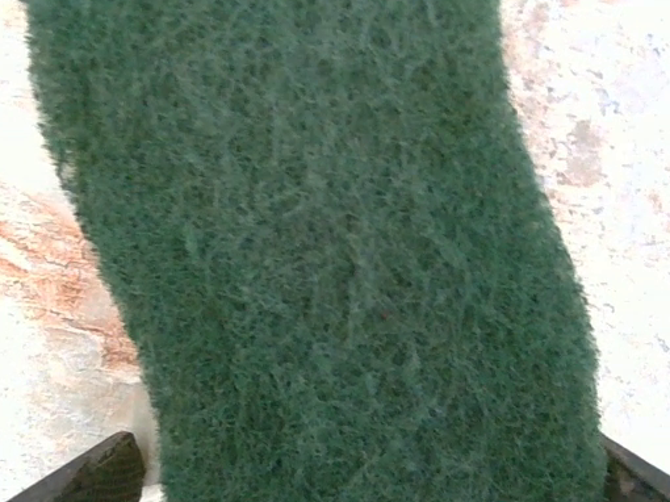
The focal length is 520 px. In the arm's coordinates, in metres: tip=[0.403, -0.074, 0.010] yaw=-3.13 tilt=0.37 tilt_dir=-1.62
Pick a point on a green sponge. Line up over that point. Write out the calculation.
Green sponge: at (281, 132)
Going straight down, the gripper lands at: (355, 458)
Offset right in the image ≈ -0.009 m
Offset up in the image ≈ 0.055 m
Image right, in the arm's axes = (cos(yaw), sin(yaw)) = (cos(-3.13), sin(-3.13)) = (-1.000, -0.012)
Image up, in the arm's axes = (-sin(yaw), cos(yaw)) = (0.012, -1.000)
Move = offset right · image right + offset up · image up = -0.009 · (-1.000, -0.012) + 0.055 · (0.012, -1.000) = (0.010, -0.055) m
New position = tip + move = (0.403, -0.074) + (0.010, -0.055) = (0.413, -0.129) m
Length of the move = √(0.010² + (-0.055)²) = 0.056 m
Lined up before the move (within 0.02 m)? 0.056 ≥ 0.02, so no
